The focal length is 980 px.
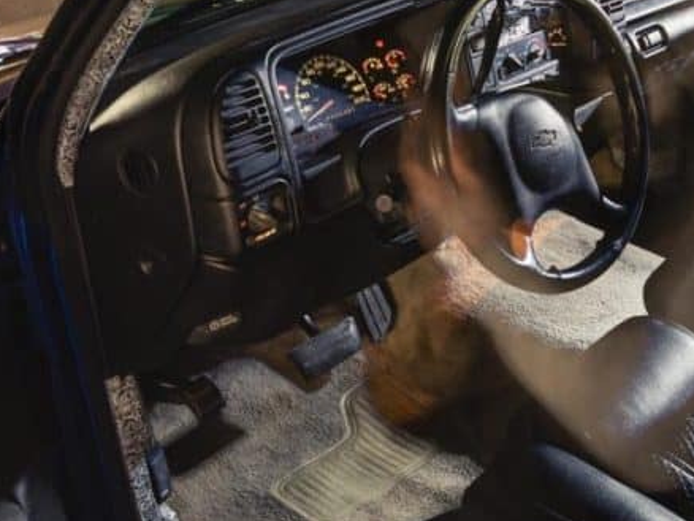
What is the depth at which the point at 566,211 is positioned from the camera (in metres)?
2.18

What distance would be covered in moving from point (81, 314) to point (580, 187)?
1.11 meters

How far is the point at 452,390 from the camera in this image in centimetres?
260

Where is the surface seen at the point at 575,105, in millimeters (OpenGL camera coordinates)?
(627, 425, -2636)

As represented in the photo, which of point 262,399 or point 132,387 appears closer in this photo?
point 132,387

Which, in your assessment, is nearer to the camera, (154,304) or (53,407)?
(53,407)

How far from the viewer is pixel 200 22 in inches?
78.6

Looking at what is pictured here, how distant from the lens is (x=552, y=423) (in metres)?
1.65

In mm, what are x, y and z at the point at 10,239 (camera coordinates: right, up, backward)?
(-454, 29, -1369)

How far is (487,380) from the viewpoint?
8.58 feet

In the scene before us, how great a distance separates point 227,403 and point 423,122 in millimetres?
1086

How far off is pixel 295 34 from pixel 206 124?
29cm

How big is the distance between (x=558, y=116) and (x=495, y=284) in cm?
98

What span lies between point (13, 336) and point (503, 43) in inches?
55.0

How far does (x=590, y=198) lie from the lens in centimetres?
208

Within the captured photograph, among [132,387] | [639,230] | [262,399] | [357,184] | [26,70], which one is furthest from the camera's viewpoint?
[639,230]

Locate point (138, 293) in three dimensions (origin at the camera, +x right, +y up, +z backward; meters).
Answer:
(-0.39, -0.06, -1.90)

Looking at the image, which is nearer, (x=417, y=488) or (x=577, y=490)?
(x=577, y=490)

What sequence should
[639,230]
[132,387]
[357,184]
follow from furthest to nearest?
[639,230], [357,184], [132,387]

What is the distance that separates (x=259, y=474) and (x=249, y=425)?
0.55 feet

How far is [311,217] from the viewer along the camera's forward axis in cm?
206

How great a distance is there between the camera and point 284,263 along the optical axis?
82.0 inches

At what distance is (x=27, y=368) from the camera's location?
1.45 metres
